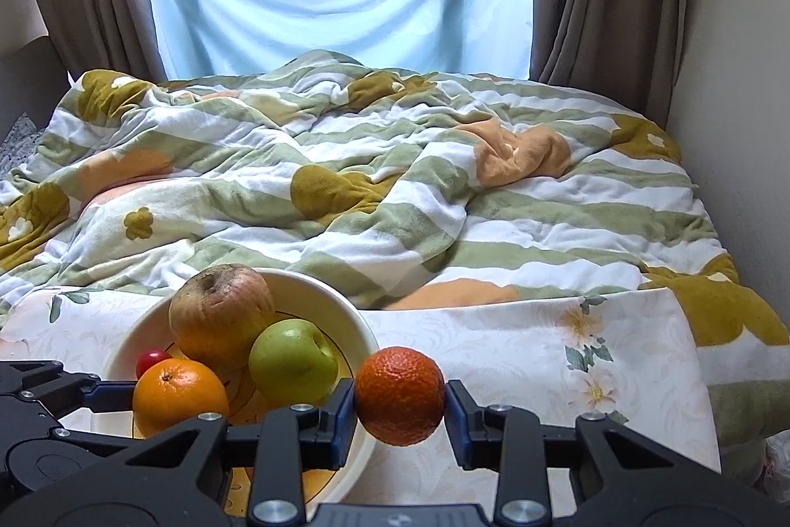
> If I'm looking through this camera, how far away is the dark orange mandarin? [inches]
Roughly 4.8 inches
> How wide is the dark orange mandarin from the gripper's point of view? [inches]
Roughly 1.1 inches
> Can you measure the bowl at pixel (358, 326) to the striped flowered quilt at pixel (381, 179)? [inches]
Roughly 20.2 inches
